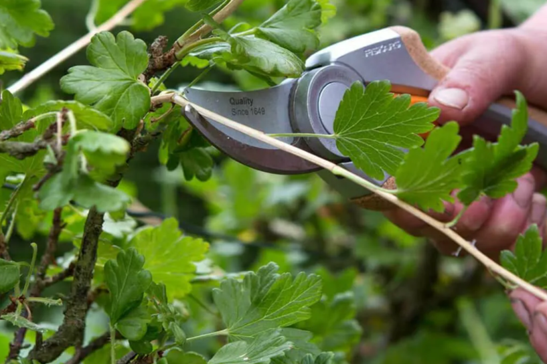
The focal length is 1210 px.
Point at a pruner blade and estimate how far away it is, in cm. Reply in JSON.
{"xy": [254, 117], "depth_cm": 56.1}
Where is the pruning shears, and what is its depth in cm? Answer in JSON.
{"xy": [325, 101], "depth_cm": 57.7}
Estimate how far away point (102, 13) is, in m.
0.704
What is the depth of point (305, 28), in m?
0.515
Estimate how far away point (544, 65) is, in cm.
75.3
